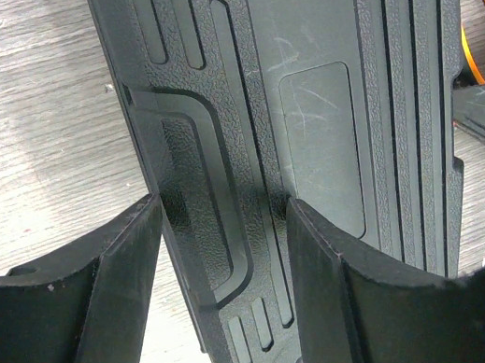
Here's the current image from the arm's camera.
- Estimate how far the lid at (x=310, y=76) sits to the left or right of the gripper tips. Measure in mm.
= right 33
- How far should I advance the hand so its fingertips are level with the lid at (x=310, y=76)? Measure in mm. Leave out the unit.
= 29
